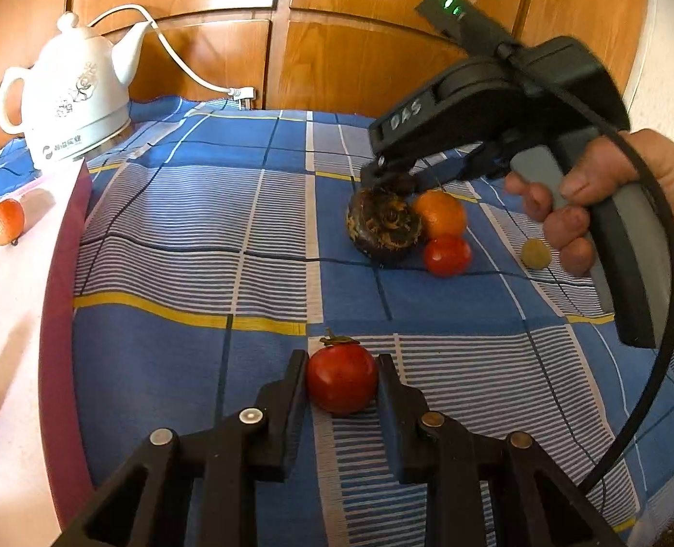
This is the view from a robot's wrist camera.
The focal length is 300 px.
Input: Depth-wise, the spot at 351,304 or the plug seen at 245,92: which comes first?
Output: the spot at 351,304
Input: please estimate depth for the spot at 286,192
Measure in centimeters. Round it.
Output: about 22 cm
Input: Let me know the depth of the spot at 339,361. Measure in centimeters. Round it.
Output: about 10 cm
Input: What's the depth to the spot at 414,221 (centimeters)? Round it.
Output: about 18 cm
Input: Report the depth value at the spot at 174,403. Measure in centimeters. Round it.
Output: about 10 cm
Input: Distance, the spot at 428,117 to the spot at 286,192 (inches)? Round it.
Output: about 5 in
